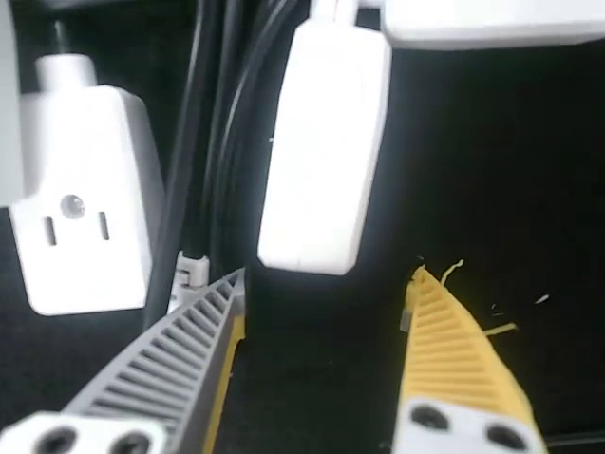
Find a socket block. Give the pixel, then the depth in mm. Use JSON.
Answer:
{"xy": [83, 208], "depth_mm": 93}

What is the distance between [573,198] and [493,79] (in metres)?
0.039

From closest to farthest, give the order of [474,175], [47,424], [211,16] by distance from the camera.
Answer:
[47,424] → [211,16] → [474,175]

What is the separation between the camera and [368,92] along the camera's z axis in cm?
8.1

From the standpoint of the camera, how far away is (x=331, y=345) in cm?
13.0

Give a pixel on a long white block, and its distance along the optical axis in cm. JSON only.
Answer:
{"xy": [326, 142], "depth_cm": 8.2}

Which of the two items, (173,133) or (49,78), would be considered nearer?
(49,78)

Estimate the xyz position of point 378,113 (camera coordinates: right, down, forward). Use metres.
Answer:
(0.014, -0.021, 0.082)

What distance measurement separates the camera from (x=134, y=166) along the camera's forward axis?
9.2cm

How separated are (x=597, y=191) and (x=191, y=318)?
111 mm

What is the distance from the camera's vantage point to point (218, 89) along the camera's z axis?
0.331ft

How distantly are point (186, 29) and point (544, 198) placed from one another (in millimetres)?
103

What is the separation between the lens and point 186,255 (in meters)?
0.115

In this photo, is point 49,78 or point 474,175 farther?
point 474,175

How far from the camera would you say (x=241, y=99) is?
0.103 meters

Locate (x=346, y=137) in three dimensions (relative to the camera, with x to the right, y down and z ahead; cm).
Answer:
(0.8, -1.7, 8.2)

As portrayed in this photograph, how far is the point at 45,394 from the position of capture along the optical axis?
0.441 ft

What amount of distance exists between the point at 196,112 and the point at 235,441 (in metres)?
0.104

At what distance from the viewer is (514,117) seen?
11.2 cm
